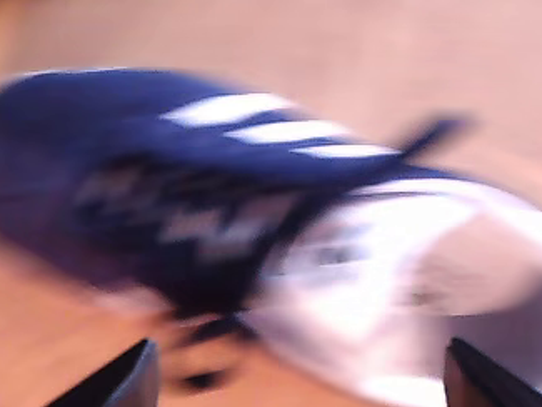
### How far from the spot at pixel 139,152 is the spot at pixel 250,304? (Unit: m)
0.068 metres.

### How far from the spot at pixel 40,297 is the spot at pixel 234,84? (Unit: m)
0.124 metres.

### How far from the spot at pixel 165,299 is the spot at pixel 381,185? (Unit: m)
0.082 metres.

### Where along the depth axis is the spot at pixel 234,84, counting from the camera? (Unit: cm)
33.5 centimetres.

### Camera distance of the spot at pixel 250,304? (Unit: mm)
239 millimetres.

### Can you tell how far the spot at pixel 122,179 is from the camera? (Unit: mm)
263 millimetres.

